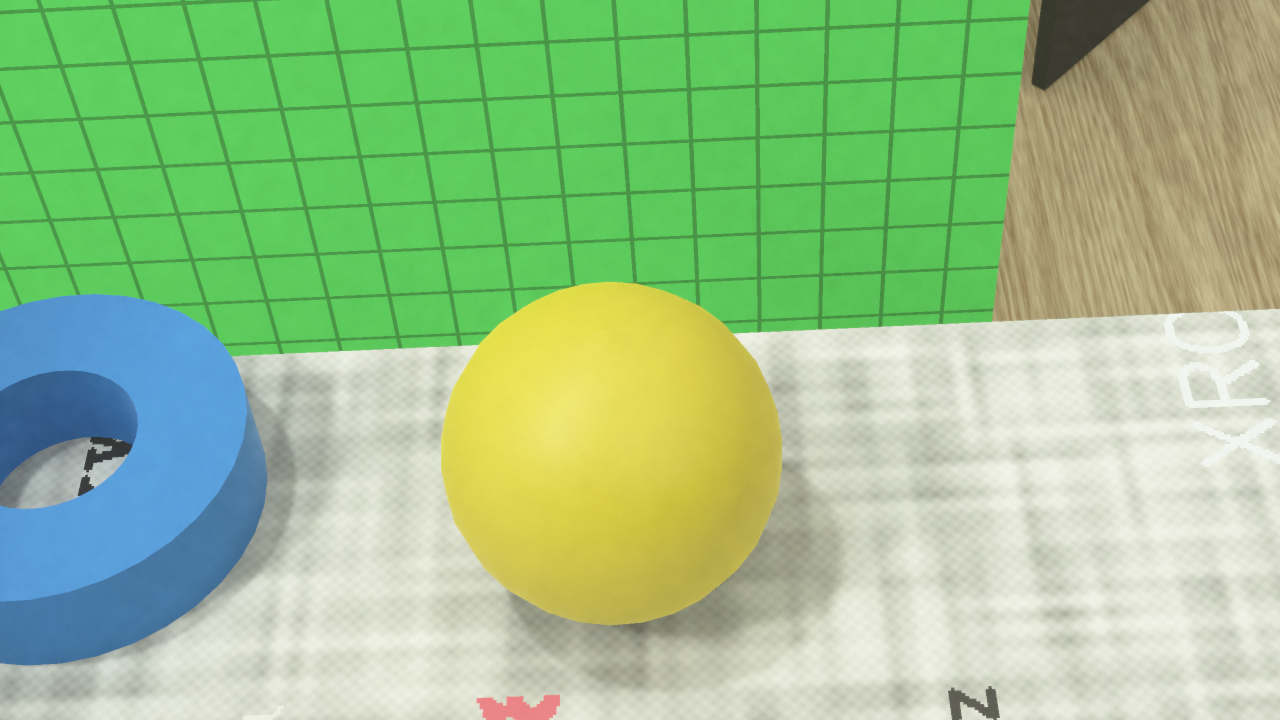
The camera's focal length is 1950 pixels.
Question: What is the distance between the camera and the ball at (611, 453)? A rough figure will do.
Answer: Approximately 296 mm

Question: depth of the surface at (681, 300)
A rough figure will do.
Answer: Approximately 318 mm

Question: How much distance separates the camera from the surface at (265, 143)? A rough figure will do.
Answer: Approximately 805 mm

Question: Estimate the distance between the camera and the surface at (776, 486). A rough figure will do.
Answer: Approximately 318 mm

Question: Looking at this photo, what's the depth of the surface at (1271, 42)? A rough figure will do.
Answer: Approximately 1698 mm

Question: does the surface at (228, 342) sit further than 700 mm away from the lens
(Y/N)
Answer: Y

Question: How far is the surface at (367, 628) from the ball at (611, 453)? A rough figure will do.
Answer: Approximately 68 mm

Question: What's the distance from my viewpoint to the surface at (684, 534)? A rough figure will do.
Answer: Approximately 301 mm

